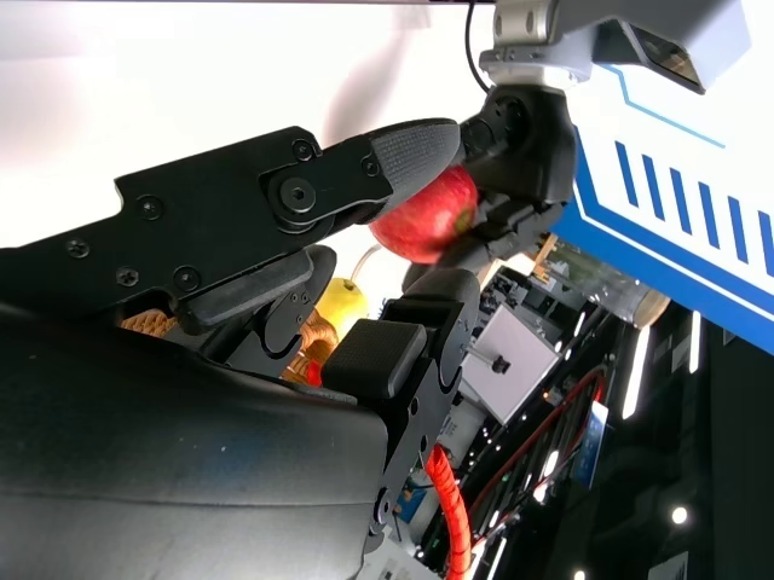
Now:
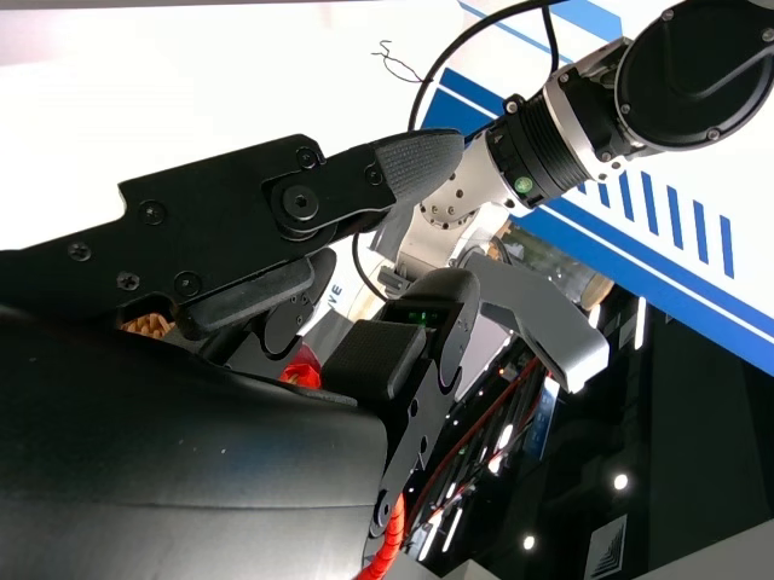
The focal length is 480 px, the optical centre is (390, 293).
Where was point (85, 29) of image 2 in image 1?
[143, 17]
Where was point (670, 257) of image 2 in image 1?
[734, 271]
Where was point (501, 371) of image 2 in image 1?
[545, 395]
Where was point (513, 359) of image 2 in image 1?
[557, 382]
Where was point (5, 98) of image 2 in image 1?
[64, 86]
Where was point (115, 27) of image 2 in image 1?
[173, 16]
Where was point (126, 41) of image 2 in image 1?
[183, 32]
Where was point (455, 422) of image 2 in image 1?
[497, 447]
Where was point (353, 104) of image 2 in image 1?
[403, 110]
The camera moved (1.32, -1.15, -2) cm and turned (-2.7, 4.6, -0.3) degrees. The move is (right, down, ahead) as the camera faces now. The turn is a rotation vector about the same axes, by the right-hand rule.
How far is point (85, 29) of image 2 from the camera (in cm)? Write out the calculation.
Match in image 1: (143, 17)
Lens distortion: small
Without the rotation = (143, 17) rotated by (2.7, -4.6, 0.3) degrees = (85, -30)
Disparity in y = -30 - 29 = -59 px
Pixels from centre = -30 - 293 = -323 px
Depth = (focal length * move down - pixels from centre * move ahead) / disparity = (480 * (-1.15) - (-323) * (-2)) / (-59) = (-552 - 646) / (-59) = -1198 / (-59) = 20.3 cm
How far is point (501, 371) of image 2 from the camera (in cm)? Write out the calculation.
Match in image 1: (545, 395)
Lens distortion: small
Without the rotation = (545, 395) rotated by (2.7, -4.6, 0.3) degrees = (502, 370)
Disparity in x = 502 - 501 = 1 px, too small to triangulate
Depth ~ 548.2 cm
